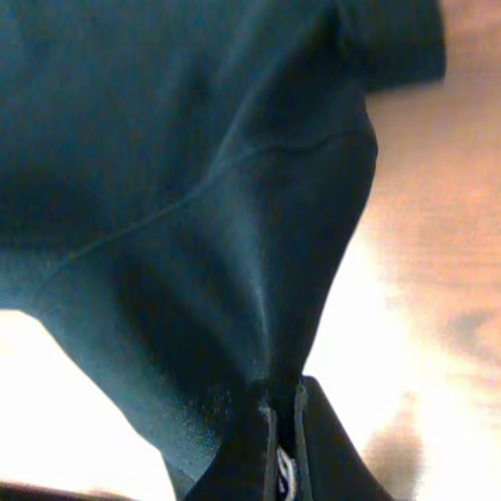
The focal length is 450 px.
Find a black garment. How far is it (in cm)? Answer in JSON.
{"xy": [109, 152], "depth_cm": 33.0}
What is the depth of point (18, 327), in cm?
41.3
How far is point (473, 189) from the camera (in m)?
0.319
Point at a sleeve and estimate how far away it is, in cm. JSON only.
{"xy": [393, 28], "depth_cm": 30.6}
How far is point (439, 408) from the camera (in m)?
0.348
